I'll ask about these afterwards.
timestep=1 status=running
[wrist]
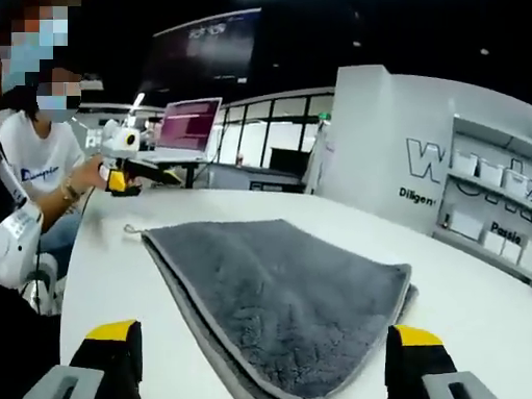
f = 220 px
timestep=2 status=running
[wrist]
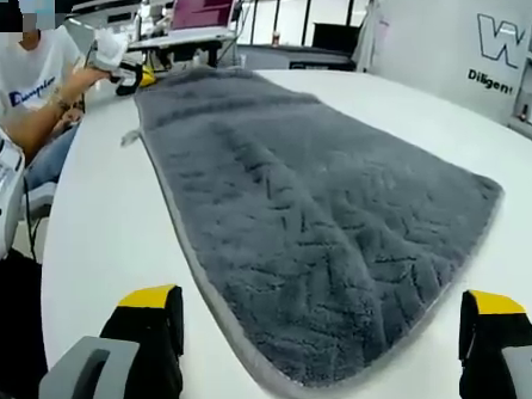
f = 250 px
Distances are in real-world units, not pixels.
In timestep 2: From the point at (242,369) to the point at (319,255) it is 8.3 cm.
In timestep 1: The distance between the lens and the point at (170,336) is 15.2 cm.
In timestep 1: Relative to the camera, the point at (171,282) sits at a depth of 23.0 cm.
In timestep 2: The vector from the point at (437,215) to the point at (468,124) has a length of 54.1 cm.
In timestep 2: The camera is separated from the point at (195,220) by 18.3 cm.
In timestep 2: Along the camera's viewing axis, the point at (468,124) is 49.3 cm out.
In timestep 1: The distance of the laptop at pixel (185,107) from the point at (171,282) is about 84.1 cm.
